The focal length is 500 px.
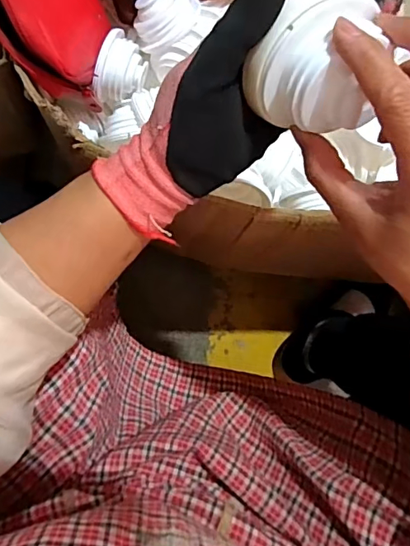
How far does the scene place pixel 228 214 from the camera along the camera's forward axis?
448 mm

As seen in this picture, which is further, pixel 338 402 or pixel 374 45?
pixel 338 402

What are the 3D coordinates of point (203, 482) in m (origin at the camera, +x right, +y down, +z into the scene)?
(-0.003, 0.169, 0.449)

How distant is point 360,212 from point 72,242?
0.158 metres

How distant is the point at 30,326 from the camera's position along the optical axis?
0.300m

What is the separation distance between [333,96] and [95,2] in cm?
31.6

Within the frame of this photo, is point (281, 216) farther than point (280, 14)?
Yes

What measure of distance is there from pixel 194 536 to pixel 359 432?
19.6 centimetres

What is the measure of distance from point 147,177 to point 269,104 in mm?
78

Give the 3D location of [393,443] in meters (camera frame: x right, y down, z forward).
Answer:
(0.147, 0.129, 0.433)

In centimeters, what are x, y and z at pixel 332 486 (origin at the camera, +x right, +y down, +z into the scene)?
(10.0, 16.5, 43.9)

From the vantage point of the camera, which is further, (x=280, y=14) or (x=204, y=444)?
(x=204, y=444)

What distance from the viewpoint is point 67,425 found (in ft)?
1.372

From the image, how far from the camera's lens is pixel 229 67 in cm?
23.2

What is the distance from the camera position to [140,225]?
29.1 centimetres

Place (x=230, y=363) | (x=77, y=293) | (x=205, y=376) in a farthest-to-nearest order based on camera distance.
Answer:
1. (x=230, y=363)
2. (x=205, y=376)
3. (x=77, y=293)

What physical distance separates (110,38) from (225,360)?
0.542 meters

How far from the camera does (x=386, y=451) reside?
0.435 metres

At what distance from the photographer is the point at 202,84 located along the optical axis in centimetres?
23.5

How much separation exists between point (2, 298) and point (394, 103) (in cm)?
22.9

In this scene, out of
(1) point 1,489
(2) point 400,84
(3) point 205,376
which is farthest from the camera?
(3) point 205,376

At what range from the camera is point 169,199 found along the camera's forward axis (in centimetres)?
28.5

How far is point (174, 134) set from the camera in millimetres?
251
